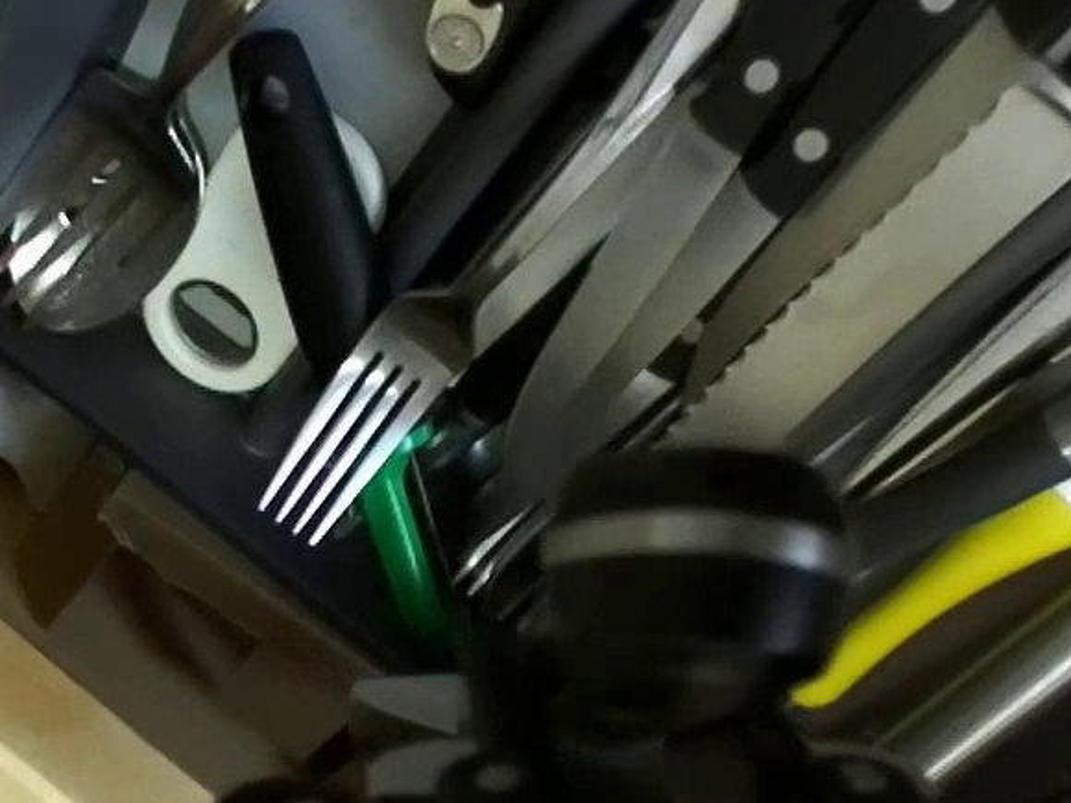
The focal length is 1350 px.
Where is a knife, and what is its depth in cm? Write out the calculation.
Pixel: (1042, 122)
Edges: (959, 86), (1052, 194)
Span in the image = sqrt((1052 - 959)**2 + (194 - 86)**2) = 143 px
Real span ~ 3.1 cm
Distance from the camera = focal length * real span / span in the image = 1350 * 3.1 / 143 = 29.3 cm
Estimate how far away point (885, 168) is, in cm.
30.0
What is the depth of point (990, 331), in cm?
31.8
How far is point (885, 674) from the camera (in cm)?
37.5
